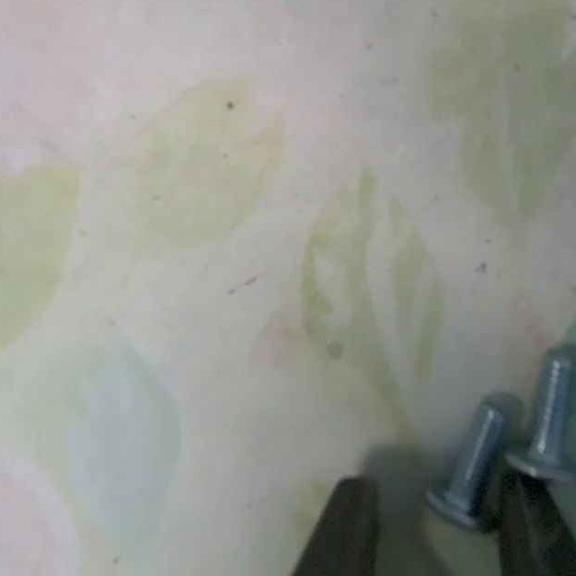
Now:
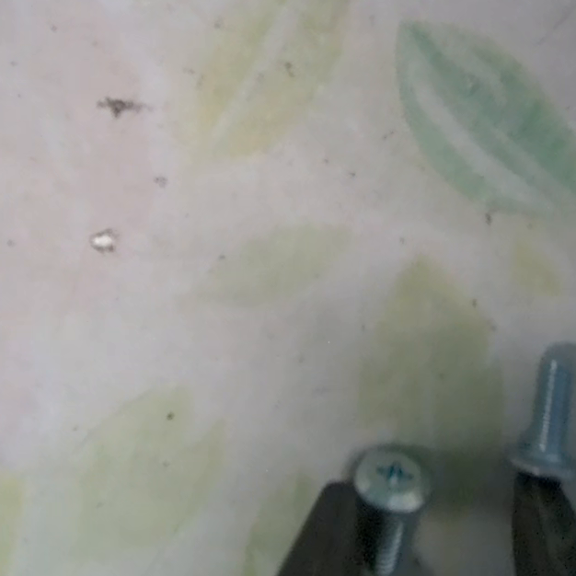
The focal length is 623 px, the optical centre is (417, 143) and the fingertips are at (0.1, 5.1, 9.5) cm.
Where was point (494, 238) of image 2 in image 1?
out of view
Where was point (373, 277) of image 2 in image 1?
out of view
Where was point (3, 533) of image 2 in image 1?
[59, 225]
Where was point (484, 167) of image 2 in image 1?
out of view
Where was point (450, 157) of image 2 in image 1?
out of view
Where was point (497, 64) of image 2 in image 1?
out of view
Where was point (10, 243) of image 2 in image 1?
out of view
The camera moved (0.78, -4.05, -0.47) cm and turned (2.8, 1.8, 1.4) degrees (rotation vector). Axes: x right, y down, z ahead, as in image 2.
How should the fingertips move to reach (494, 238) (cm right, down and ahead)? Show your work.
In image 1: out of view, so can't triangulate
Depth by eye ≈ 9.7 cm
Right of the camera = (x - centre x) * depth / focal length = (494 - 417) * 9.7 / 623 = 1.2 cm
Down from the camera = (y - centre y) * depth / focal length = (238 - 143) * 9.7 / 623 = 1.5 cm
Offset = (right, down, depth) - fingertips = (1.2, 1.5, 9.7) - (0.1, 5.1, 9.5) = (1.1, -3.6, 0.2) cm
Between the fingers? no
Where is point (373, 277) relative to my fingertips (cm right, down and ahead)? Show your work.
In image 1: out of view, so can't triangulate
Depth by eye ≈ 9.8 cm
Right of the camera = (x - centre x) * depth / focal length = (373 - 417) * 9.8 / 623 = -0.7 cm
Down from the camera = (y - centre y) * depth / focal length = (277 - 143) * 9.8 / 623 = 2.1 cm
Offset = (right, down, depth) - fingertips = (-0.7, 2.1, 9.8) - (0.1, 5.1, 9.5) = (-0.8, -3.0, 0.3) cm
Between the fingers? no
